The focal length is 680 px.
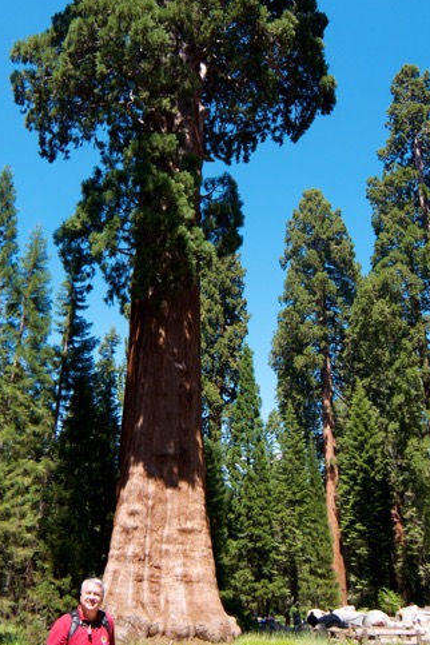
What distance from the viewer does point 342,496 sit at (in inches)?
1460

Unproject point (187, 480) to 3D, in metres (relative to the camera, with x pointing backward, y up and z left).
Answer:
(-13.44, -3.05, 0.55)

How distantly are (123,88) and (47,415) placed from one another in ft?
29.2

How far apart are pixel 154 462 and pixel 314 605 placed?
24587mm

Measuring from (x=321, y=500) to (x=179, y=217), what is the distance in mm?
26538

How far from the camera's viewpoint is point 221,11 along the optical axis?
13627 mm

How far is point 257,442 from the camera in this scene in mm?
33113

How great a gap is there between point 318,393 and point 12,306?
926 inches

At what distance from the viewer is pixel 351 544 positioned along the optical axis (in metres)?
36.7

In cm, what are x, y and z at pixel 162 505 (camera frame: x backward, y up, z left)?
(-1311, -345, 101)

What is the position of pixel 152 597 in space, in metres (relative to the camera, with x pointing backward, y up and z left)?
(-12.43, -4.89, 1.12)

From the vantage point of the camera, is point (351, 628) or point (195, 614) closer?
point (195, 614)

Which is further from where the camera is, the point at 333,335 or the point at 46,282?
the point at 333,335

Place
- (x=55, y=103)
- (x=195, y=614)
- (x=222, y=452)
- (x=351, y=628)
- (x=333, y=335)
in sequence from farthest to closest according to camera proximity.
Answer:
1. (x=333, y=335)
2. (x=222, y=452)
3. (x=351, y=628)
4. (x=55, y=103)
5. (x=195, y=614)

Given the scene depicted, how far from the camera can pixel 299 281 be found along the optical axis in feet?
133

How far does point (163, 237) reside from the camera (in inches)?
518

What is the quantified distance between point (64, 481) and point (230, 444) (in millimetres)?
17045

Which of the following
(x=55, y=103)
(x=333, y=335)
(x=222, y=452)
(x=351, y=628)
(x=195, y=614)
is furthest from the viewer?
(x=333, y=335)

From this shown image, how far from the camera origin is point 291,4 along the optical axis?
16.4 meters

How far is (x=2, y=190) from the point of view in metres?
23.1

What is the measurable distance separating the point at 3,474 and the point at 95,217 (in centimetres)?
695

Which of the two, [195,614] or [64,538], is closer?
[195,614]

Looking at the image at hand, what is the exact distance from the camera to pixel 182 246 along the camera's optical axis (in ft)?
43.3
